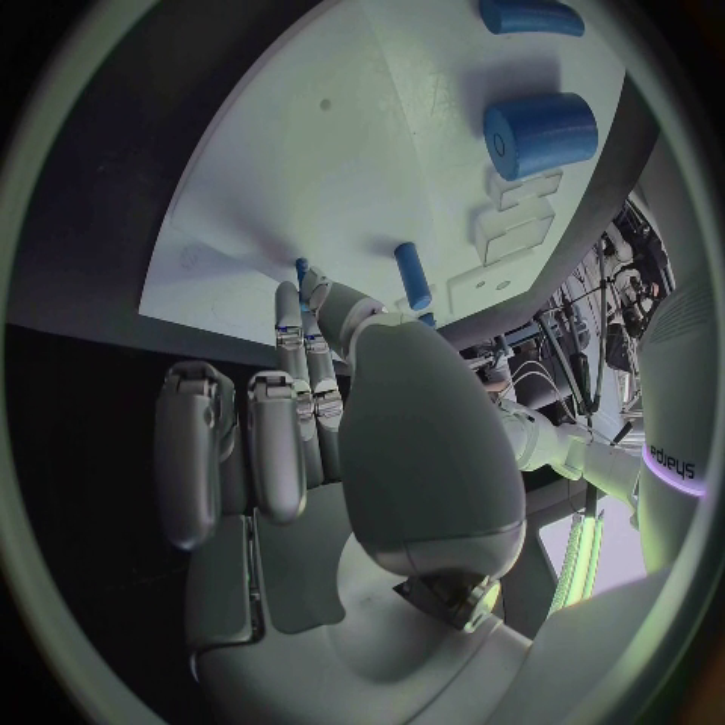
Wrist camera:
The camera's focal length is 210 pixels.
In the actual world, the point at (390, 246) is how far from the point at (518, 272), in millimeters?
212

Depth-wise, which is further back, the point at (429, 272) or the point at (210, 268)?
point at (429, 272)

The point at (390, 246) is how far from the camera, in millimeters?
142

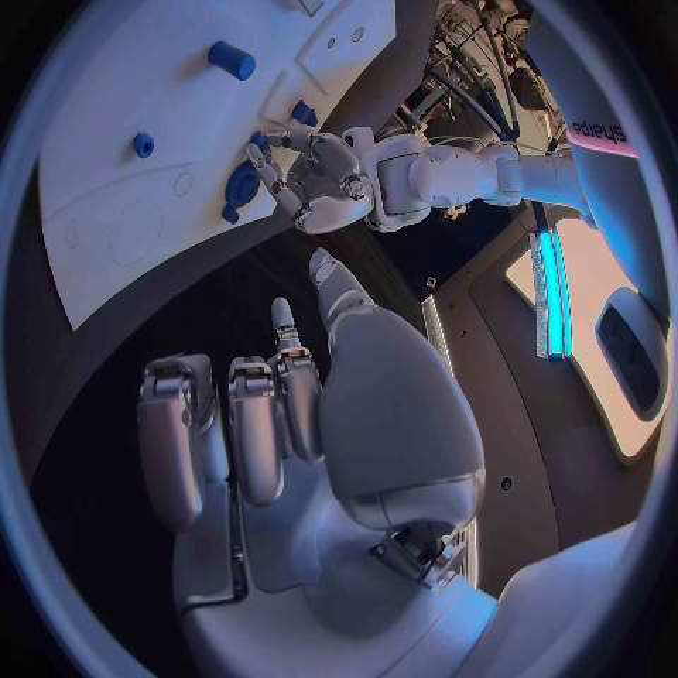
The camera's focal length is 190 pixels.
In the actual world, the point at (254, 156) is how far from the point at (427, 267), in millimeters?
2744

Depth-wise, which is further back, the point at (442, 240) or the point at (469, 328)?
point at (442, 240)

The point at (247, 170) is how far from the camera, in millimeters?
204

